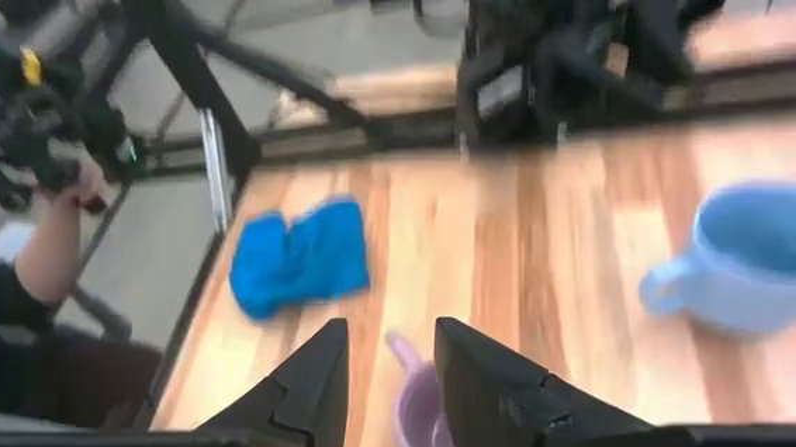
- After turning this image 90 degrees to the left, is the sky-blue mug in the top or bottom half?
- top
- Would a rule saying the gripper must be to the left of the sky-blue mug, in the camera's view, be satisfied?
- yes
